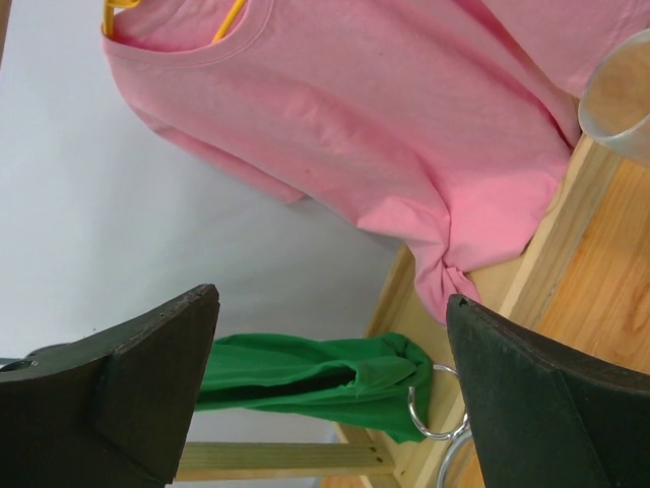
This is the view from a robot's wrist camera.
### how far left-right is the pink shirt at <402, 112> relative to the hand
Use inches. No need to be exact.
In the left-right direction, the pink shirt at <402, 112> is displaced from the claw by 3 in to the right.

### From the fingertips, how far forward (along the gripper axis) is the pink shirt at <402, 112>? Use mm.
Projected onto the approach axis, the distance from the fingertips to the pink shirt at <402, 112> comes to 302 mm.

